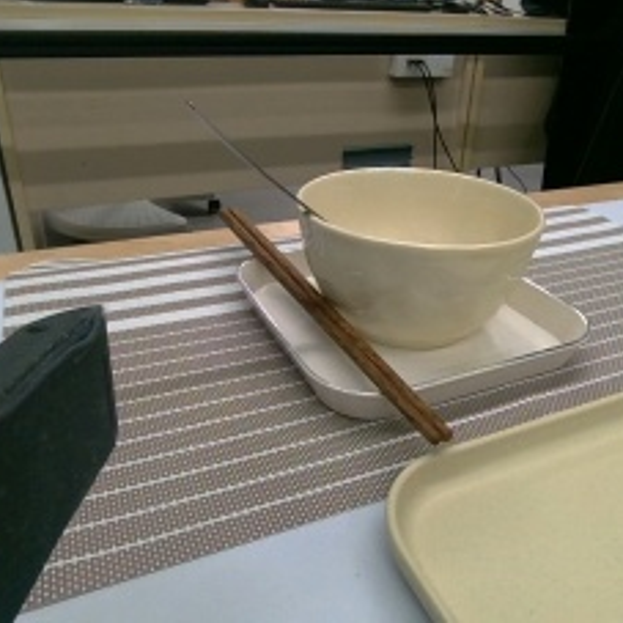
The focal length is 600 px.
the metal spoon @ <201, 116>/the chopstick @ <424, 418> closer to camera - the chopstick
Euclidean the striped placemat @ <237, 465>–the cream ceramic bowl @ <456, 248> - 121 millimeters
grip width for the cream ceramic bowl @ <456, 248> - 102 millimeters
